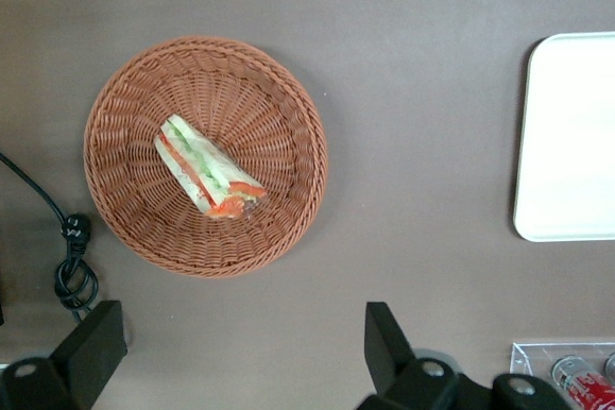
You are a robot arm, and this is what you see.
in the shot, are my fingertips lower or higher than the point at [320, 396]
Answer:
The fingertips are higher in the shot.
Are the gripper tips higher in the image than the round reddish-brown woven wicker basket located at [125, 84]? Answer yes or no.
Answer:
No.
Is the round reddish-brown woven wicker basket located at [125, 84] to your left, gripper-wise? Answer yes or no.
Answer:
yes
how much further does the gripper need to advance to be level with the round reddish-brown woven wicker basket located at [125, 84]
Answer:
About 34.1cm along the axis.
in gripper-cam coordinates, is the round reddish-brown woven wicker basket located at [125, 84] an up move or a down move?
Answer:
The answer is up.
